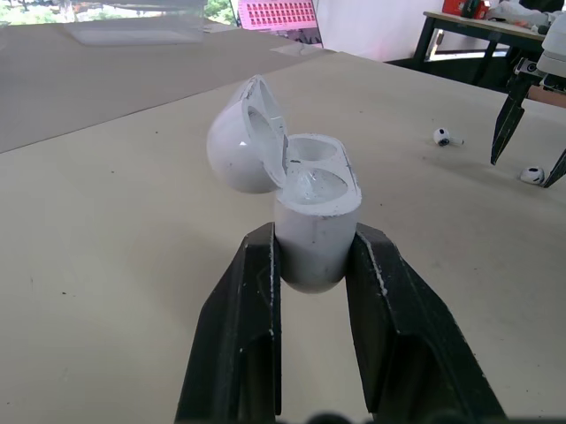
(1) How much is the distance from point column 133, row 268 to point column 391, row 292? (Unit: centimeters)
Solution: ~13.4 cm
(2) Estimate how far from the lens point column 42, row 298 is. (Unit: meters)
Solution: ~0.144 m
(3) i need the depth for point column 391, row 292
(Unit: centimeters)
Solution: ~6.6 cm
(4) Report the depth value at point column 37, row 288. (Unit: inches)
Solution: ~5.8 in
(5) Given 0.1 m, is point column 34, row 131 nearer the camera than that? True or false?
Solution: False
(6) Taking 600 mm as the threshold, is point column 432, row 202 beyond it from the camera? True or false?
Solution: False
